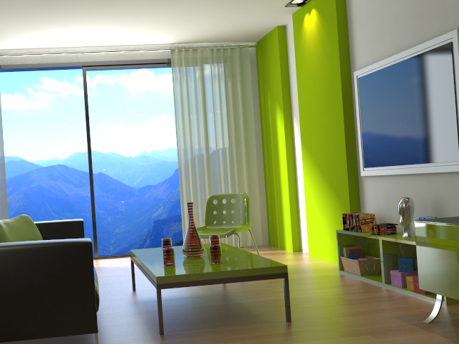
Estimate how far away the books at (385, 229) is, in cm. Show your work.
Edge pixels: (371, 229), (396, 228)
True span ≈ 20.4 cm
Apparent span = sqrt((396 - 371)^2 + (229 - 228)^2) = 25 px
Focal length ≈ 630 px
Depth = focal length * true span / apparent span = 630 * 20.4 / 25 = 514.1 cm
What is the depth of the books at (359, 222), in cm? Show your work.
Edge pixels: (342, 222), (376, 222)
True span ≈ 28.3 cm
Apparent span = 376 - 342 = 34 px
Depth = focal length * true span / apparent span = 630 * 28.3 / 34 = 524.4 cm
